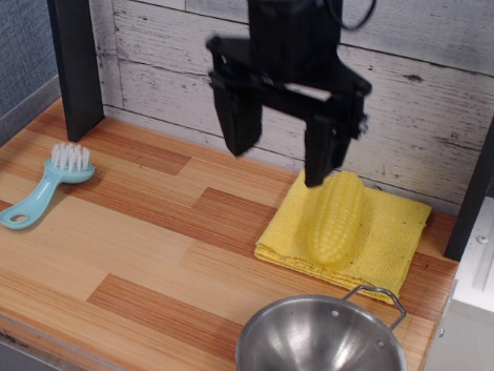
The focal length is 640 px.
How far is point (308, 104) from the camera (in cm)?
34.2
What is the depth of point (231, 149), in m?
0.391
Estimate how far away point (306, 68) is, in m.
0.333
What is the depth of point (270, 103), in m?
0.356
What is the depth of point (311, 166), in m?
0.352
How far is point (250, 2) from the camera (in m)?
0.304
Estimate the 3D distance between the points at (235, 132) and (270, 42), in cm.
7.1
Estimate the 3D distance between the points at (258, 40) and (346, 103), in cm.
5.6
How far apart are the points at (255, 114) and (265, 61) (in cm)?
6.1
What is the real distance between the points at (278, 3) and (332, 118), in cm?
6.4
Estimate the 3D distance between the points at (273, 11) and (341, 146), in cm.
8.9
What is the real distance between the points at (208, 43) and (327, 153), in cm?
9.4
